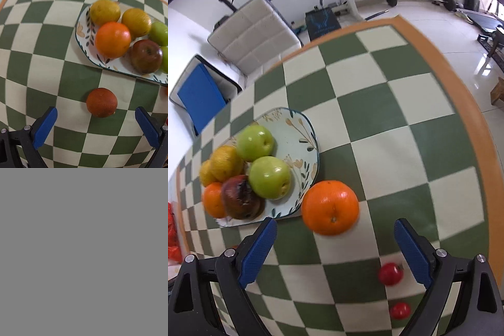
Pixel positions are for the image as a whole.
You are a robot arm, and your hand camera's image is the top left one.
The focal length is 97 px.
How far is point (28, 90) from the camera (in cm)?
18.1
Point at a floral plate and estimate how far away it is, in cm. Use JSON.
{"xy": [84, 34], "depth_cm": 16.9}
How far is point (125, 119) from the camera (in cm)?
20.9
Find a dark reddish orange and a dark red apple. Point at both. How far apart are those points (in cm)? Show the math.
Dark reddish orange: pixel (101, 104), depth ~ 15.0 cm
Dark red apple: pixel (146, 56), depth ~ 14.0 cm
Offset across the image ~ 10.6 cm
Depth offset = 15.0 - 14.0 = 1.0 cm
Straight-line distance = sqrt(offset across the image**2 + depth offset**2) = sqrt(10.6**2 + 1.0**2) = 10.6 cm
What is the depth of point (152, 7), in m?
0.198
